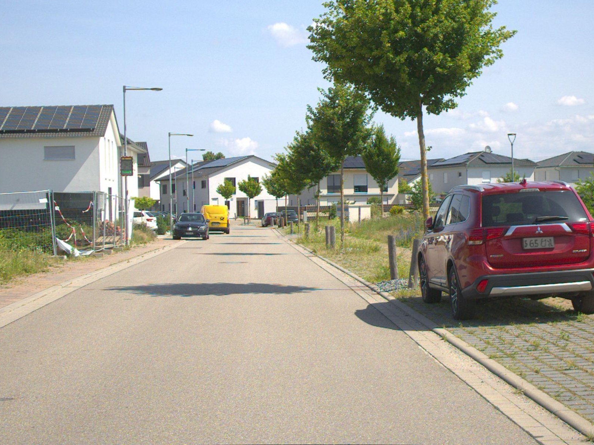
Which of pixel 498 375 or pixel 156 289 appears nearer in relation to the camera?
pixel 498 375

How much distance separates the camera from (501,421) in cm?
881

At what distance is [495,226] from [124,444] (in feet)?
25.5

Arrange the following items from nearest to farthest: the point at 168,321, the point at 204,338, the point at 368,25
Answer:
the point at 204,338, the point at 168,321, the point at 368,25

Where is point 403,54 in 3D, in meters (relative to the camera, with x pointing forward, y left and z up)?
(20.52, -1.72, 2.70)

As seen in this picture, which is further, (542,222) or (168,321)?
(168,321)

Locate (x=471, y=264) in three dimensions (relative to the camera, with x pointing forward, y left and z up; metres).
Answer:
(15.09, -2.07, -0.50)

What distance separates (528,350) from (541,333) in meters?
1.51

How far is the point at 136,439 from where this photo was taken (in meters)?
8.19

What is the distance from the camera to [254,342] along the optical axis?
13.9 meters

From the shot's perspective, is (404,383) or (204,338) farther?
(204,338)

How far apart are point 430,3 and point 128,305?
6.99 metres

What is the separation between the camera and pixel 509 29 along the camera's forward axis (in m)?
21.9

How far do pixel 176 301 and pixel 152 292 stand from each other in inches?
68.7

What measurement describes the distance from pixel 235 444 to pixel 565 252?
7.58m

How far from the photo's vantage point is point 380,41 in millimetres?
20816

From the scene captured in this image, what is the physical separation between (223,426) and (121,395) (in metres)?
1.59

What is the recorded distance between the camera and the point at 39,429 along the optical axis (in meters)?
8.53

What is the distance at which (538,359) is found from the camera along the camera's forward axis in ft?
39.3

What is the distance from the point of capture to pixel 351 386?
34.8ft

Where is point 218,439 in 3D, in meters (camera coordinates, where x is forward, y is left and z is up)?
(8.22, 0.51, -1.40)

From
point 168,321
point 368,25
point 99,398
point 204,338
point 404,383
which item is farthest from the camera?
point 368,25

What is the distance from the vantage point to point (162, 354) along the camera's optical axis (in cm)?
1267
